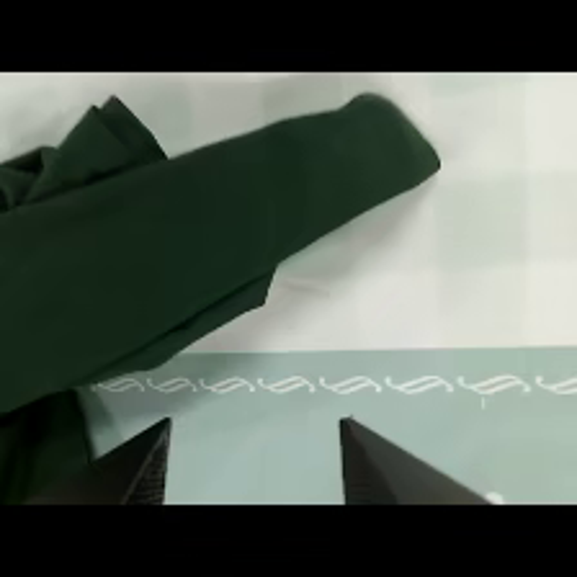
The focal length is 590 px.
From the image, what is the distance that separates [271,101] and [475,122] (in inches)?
3.88

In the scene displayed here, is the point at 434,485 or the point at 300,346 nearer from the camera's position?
the point at 434,485

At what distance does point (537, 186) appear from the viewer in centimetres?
27.1

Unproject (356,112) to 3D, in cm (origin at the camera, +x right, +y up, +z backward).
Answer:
(4.9, 9.6, -27.1)

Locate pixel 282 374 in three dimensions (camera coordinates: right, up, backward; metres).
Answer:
(0.018, -0.030, -0.332)

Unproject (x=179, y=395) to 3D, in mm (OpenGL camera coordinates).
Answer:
(-43, -45, -358)

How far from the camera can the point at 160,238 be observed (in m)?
0.244

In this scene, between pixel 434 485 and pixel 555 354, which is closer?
pixel 434 485

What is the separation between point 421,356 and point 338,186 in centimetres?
10.0

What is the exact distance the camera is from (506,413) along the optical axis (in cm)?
29.5

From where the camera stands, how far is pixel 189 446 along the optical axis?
361 mm

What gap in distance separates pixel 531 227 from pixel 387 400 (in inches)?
4.33

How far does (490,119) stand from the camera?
0.270 metres

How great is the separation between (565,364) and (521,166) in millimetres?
96

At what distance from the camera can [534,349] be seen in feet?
0.940

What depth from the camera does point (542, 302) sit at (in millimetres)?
281

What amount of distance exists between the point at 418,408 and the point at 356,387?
0.033 m

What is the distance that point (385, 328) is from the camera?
30.8cm

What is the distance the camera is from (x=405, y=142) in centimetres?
27.4

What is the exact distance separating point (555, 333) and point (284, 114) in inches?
6.70
